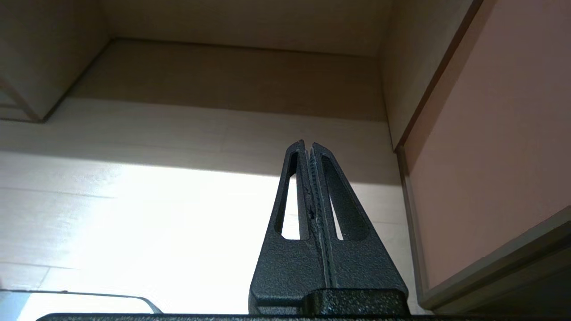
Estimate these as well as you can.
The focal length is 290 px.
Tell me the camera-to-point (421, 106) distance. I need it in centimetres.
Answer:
77.8
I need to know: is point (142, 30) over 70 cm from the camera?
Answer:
Yes.
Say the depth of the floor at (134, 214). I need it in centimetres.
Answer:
78.6
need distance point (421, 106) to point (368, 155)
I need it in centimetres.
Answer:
22.5
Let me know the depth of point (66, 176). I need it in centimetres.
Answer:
85.0
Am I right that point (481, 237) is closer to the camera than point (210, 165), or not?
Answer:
Yes.
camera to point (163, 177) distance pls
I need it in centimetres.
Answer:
86.0
